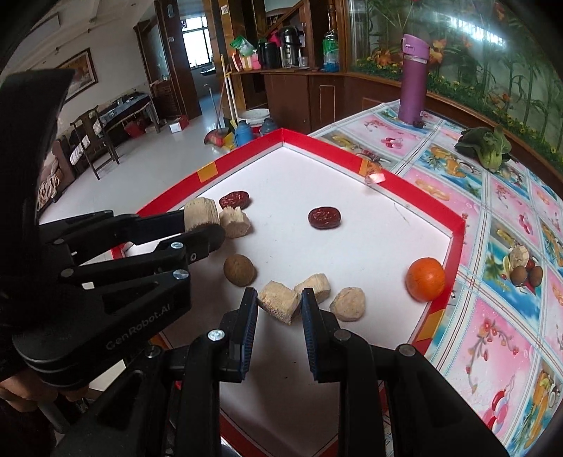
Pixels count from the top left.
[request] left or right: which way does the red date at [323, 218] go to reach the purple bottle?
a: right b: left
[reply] a
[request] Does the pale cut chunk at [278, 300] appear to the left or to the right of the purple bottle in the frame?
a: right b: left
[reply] b
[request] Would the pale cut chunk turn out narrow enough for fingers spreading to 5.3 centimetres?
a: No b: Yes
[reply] b
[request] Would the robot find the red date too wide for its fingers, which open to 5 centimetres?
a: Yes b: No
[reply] b
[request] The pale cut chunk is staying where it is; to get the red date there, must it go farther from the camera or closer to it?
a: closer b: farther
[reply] a
